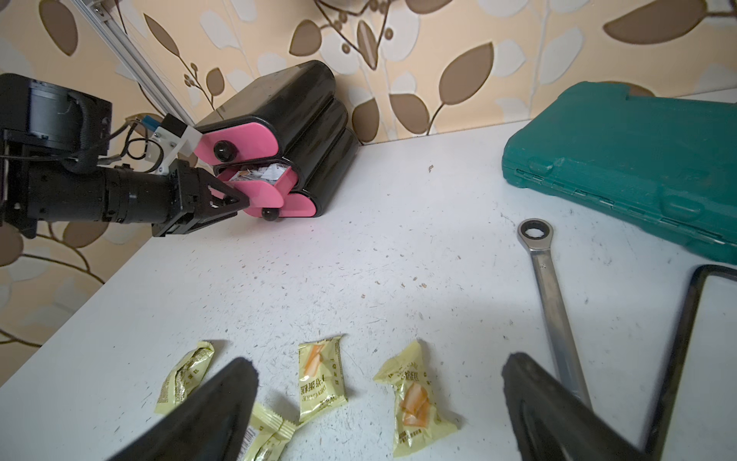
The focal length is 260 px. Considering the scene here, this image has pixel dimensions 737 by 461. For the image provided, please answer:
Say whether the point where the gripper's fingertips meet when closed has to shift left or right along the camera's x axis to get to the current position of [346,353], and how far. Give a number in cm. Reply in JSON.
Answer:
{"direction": "left", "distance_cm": 3.1}

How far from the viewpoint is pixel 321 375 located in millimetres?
260

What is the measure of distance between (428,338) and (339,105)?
427 millimetres

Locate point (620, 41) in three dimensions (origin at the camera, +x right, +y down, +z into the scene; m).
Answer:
(0.356, -0.249, 0.372)

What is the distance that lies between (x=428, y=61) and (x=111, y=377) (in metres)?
0.681

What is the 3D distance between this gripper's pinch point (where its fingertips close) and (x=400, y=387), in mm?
156

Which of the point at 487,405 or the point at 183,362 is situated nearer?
the point at 487,405

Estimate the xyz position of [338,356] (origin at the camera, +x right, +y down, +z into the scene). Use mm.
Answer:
(-39, 137, 290)

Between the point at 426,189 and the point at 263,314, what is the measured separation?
0.307 metres

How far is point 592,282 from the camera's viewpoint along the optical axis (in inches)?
10.07

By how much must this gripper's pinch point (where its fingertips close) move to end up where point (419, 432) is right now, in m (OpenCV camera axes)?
(0.036, 0.103, 0.111)

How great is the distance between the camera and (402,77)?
0.475 m

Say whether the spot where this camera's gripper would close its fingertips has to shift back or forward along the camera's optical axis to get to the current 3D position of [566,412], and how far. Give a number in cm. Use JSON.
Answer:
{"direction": "back", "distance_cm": 3.0}

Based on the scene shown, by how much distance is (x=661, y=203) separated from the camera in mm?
237

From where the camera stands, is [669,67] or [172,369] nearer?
[172,369]

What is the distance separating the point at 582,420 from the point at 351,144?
52.8cm

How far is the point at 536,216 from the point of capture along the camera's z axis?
326 millimetres

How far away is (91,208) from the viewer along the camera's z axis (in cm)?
27.7

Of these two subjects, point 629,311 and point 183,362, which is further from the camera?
point 183,362

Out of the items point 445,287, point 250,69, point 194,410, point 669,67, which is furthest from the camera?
point 250,69

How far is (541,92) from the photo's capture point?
0.437 meters

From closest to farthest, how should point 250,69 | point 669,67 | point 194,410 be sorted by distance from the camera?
point 194,410 < point 669,67 < point 250,69

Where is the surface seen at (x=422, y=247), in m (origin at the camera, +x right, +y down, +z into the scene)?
(0.067, 0.027, 0.353)

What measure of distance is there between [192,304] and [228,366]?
426 millimetres

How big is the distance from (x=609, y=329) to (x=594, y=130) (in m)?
0.224

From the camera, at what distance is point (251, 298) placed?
39.5 centimetres

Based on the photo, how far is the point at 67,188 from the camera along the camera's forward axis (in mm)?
261
